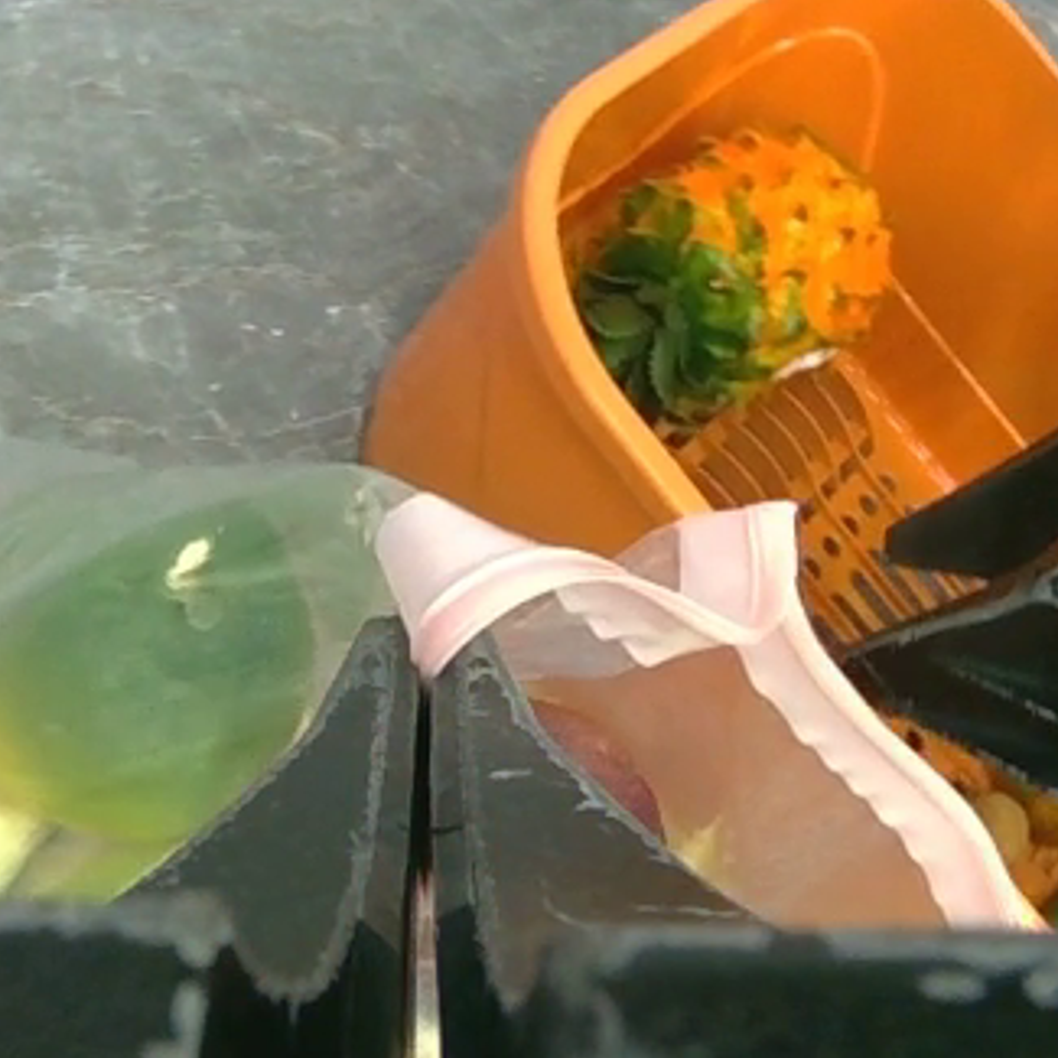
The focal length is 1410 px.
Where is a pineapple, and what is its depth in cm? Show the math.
Pixel: (734, 275)
Edge pixels: (678, 171), (789, 366)
Apparent size = √((789 − 678)² + (366 − 171)²) = 224 px
Physical size ≈ 7.9 cm
Distance = focal length × physical size ÷ apparent size = 1410 × 7.9 ÷ 224 = 49.7 cm
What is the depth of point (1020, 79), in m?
0.51
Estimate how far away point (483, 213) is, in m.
0.58
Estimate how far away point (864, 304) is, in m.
0.51
